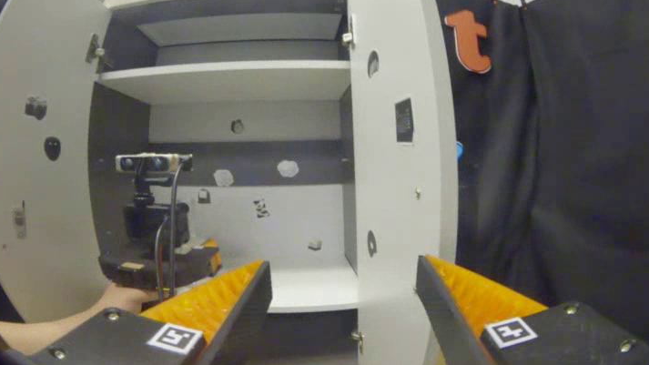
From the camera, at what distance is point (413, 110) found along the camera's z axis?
22.4 cm

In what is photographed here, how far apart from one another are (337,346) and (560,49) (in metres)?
1.334

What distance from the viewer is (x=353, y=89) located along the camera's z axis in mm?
427

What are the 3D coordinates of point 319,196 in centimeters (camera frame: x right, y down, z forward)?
(-1.1, 3.8, 70.6)

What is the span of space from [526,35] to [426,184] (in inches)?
47.51

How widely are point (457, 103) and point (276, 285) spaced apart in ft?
2.571

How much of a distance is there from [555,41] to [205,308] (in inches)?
51.46

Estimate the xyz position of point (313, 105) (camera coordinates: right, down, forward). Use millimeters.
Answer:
(-27, -209, 675)

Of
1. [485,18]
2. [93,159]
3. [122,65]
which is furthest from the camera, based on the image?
[485,18]

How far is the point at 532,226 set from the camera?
35.83 inches

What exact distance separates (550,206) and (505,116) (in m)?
0.420

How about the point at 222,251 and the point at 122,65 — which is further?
the point at 222,251

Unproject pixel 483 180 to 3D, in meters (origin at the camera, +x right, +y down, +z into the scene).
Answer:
(0.521, 0.009, 0.863)

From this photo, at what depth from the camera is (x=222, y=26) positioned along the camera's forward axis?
1.743 ft

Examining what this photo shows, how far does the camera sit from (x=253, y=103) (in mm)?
653

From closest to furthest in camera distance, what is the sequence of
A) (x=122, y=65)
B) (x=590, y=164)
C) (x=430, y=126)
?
(x=430, y=126) → (x=122, y=65) → (x=590, y=164)

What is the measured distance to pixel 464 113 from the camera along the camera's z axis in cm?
83.6

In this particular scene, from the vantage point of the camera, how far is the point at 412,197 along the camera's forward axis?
0.789ft

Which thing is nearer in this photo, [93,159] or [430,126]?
[430,126]

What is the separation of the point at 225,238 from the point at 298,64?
49.8 cm

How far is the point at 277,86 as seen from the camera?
523 mm

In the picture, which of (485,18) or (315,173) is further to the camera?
(485,18)

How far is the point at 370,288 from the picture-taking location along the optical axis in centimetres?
39.9
